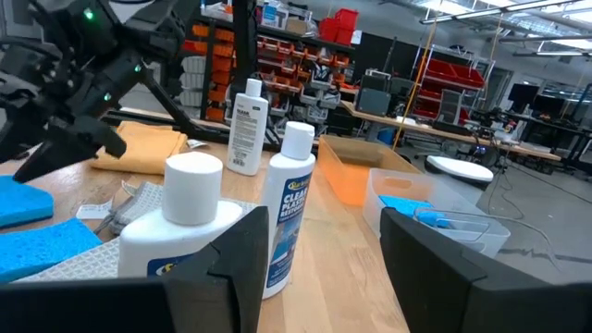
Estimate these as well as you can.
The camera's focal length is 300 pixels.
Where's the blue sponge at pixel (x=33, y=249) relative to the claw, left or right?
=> left
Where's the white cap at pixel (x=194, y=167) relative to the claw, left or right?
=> left
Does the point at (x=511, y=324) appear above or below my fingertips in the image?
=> below
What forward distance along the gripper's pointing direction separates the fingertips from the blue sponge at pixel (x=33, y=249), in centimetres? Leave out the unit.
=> 13.7
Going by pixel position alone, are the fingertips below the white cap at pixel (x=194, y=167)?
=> yes
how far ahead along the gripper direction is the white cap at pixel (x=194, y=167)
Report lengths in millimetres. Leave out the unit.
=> 34
